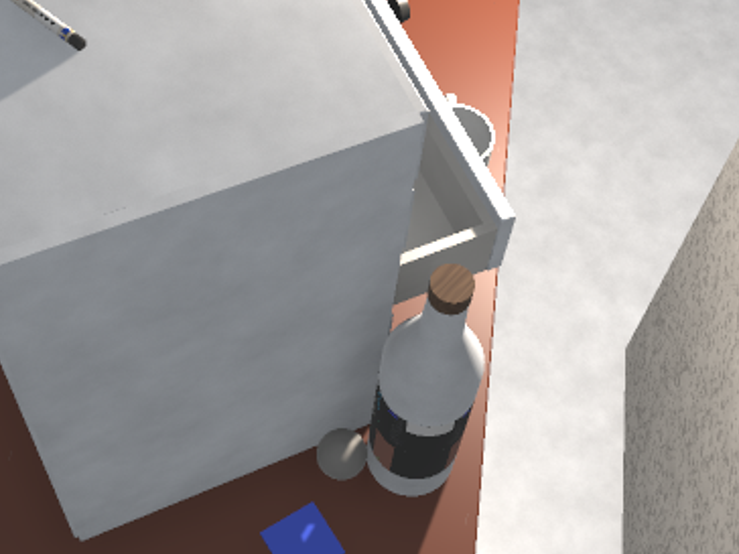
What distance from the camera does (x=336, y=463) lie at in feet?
3.41

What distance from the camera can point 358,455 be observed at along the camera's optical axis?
1042 mm

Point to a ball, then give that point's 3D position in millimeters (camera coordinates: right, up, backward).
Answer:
(342, 453), at (-23, -145, -1038)

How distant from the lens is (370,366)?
98.9 centimetres

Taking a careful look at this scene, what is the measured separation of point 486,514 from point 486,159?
95.4cm

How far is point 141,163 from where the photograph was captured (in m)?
0.69

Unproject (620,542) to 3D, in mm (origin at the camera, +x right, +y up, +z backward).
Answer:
(388, -411, -1945)

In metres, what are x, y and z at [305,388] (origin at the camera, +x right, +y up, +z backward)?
(-0.049, -0.086, -0.969)

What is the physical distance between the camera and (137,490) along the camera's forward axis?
39.01 inches

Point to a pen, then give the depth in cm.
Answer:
[33, 9], 73.2 cm

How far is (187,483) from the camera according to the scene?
1.03 metres

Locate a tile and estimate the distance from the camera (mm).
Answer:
(301, 542), 1039 mm

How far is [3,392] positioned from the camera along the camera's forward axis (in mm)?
1089

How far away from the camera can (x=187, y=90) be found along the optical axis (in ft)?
2.36

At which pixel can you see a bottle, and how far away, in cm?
(427, 388), 89.6 cm

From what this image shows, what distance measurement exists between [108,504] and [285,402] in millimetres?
161
